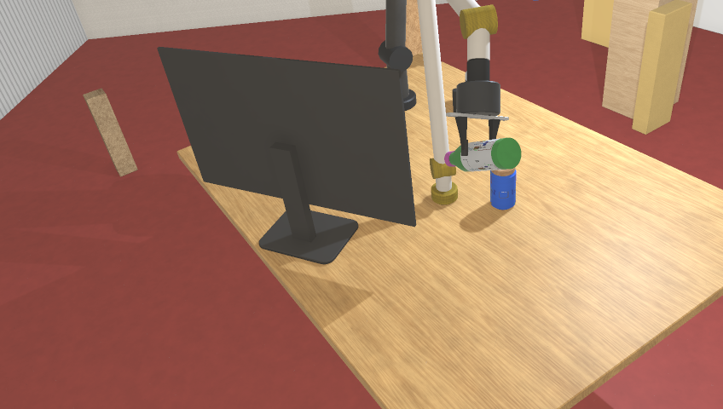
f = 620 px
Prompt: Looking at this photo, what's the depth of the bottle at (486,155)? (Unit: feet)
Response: 4 feet

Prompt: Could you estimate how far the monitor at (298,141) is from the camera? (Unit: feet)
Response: 5 feet

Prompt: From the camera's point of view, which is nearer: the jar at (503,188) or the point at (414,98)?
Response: the jar at (503,188)

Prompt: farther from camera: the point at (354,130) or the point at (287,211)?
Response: the point at (287,211)

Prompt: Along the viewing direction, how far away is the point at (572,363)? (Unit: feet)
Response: 4 feet

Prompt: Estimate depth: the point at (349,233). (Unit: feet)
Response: 5 feet

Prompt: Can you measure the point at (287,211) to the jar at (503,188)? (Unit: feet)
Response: 2 feet

